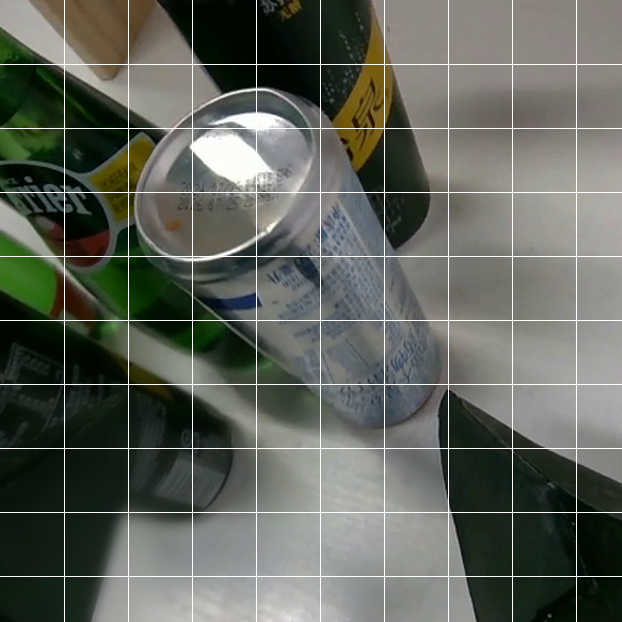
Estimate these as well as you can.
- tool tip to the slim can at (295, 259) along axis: 13 mm
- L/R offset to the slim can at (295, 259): 3 mm right
